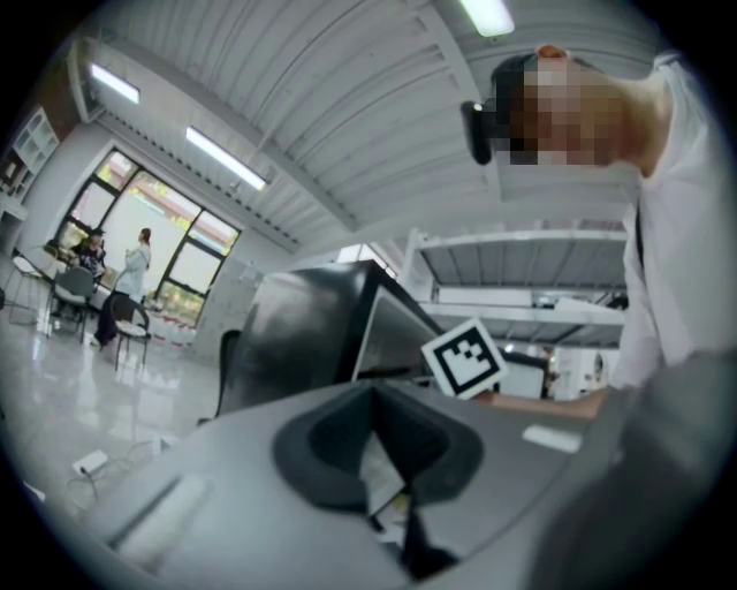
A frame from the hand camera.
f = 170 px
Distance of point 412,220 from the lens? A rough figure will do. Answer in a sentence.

Point 412,220 sits 199 cm from the camera.

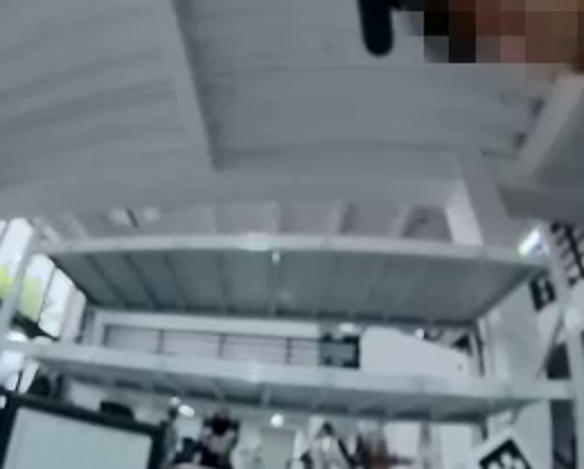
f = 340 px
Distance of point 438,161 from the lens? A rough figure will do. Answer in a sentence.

Point 438,161 sits 223 cm from the camera.

